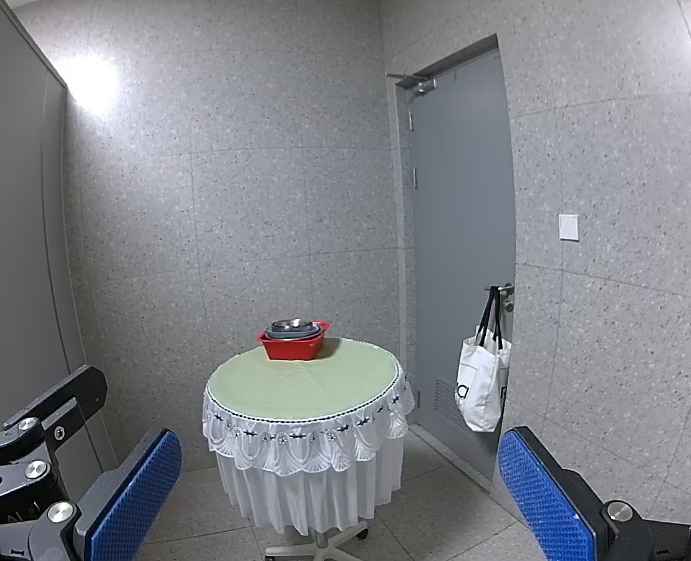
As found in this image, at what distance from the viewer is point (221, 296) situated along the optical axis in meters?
1.941

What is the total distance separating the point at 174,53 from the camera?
5.272 feet

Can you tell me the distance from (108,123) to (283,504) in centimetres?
189.1

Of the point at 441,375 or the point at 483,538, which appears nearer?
the point at 483,538

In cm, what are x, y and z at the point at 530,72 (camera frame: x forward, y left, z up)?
(115.7, -68.8, 80.5)

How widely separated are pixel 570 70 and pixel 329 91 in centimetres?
135.5

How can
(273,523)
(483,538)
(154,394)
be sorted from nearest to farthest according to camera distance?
(273,523), (483,538), (154,394)

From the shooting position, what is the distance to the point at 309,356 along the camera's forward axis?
1234 mm

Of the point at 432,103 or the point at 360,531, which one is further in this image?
the point at 432,103

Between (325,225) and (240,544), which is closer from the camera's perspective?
(240,544)

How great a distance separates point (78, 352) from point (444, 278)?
1995 mm

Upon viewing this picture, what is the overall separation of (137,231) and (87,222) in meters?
0.286

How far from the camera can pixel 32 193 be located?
1.195m

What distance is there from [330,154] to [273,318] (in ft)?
3.179

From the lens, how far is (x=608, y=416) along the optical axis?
0.995 m

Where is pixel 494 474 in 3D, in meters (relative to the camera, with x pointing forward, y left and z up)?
(1.642, -0.765, -0.963)

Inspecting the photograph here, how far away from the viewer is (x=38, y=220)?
50.12 inches

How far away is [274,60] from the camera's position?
1833mm

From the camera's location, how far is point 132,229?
170.5cm

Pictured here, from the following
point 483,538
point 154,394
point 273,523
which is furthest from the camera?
point 154,394

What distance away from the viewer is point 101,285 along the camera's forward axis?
167.3 cm

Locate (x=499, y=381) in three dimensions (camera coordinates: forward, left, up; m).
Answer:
(1.497, -0.666, -0.422)

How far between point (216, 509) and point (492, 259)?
1.863 m
